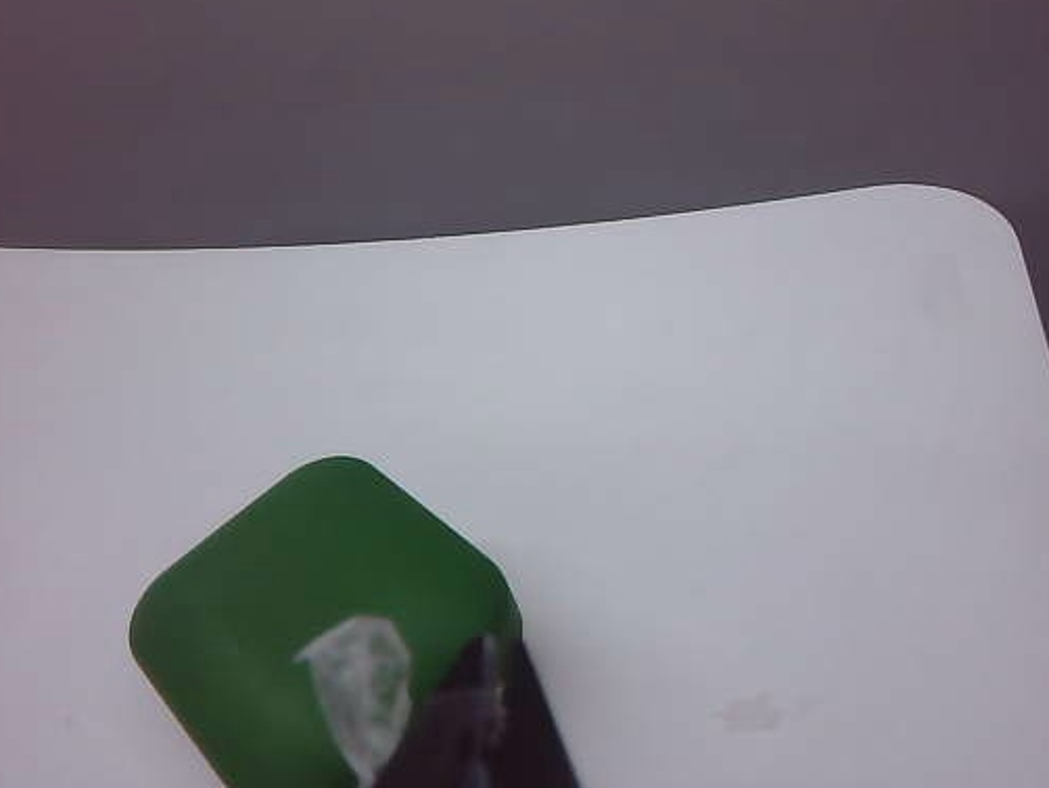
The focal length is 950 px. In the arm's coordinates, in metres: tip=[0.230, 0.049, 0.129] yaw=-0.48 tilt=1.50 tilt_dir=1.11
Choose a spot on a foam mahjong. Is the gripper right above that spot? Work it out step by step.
Foam mahjong: at (291, 611)
Going straight down, the gripper lands: below the picture
Error right in the picture ~ -0.099 m
Error up in the picture ~ 0.104 m
Picture right, in the arm's axes = (cos(yaw), sin(yaw)) = (cos(-0.48), sin(-0.48)) = (0.887, -0.462)
Picture up, in the arm's axes = (-sin(yaw), cos(yaw)) = (0.462, 0.887)
Move = error right * picture right + error up * picture up = -0.099 * (0.887, -0.462) + 0.104 * (0.462, 0.887) = (-0.040, 0.138) m
Target = tip + move = (0.230, 0.049) + (-0.040, 0.138) = (0.190, 0.187) m
Distance to move = sqrt((-0.040)**2 + 0.138**2) = 0.144 m
Lined up (within 0.02 m)? 0.144 >= 0.02, so no
